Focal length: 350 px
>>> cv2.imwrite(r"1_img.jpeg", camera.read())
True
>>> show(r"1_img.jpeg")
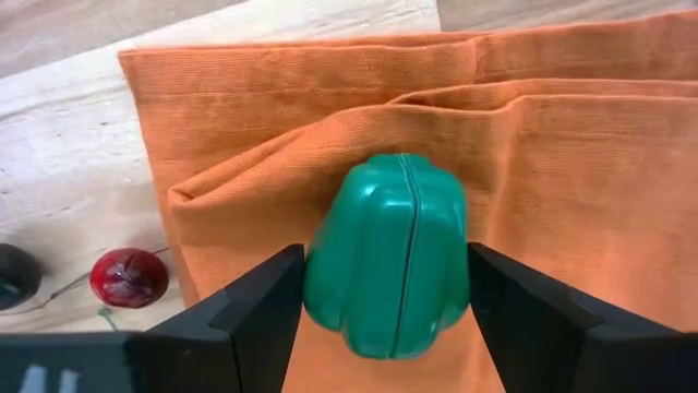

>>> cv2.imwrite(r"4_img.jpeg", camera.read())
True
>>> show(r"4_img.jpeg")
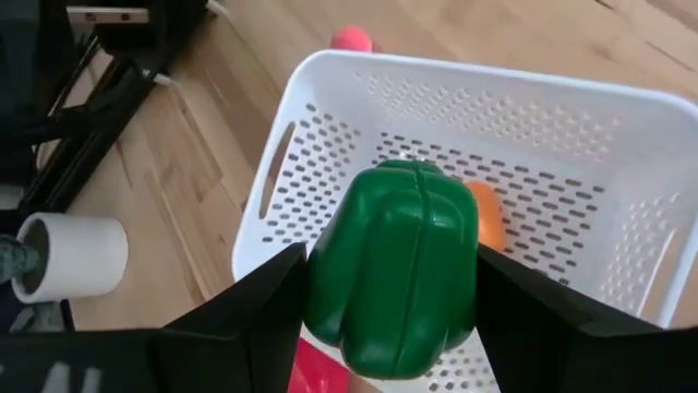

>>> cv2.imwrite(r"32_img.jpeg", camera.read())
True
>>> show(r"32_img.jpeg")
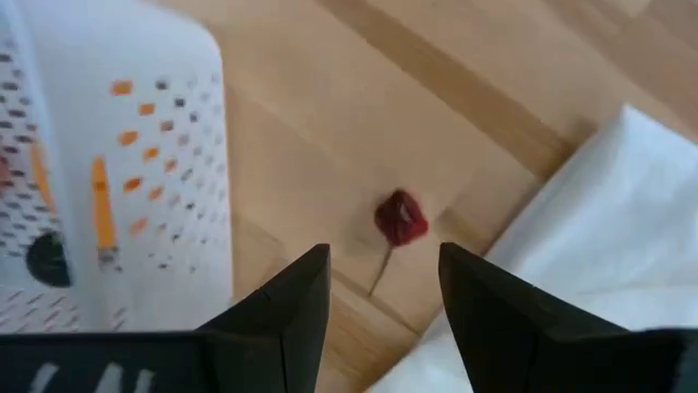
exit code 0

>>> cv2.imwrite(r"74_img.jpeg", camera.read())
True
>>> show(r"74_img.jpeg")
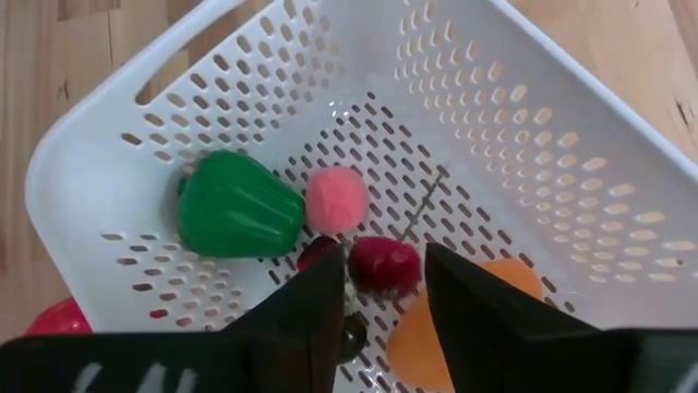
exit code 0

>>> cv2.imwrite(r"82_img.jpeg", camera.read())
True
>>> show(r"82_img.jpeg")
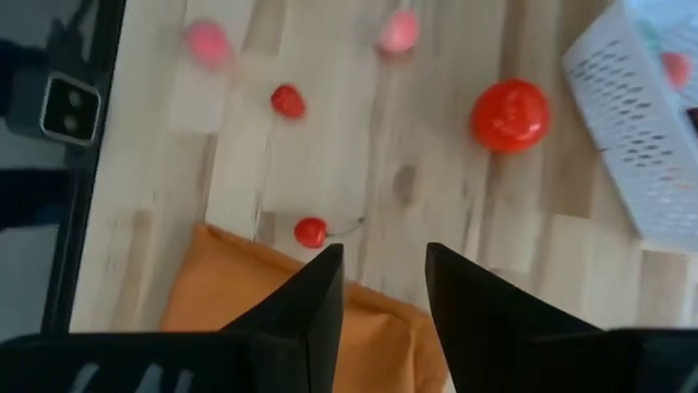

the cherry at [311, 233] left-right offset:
left by 44 mm
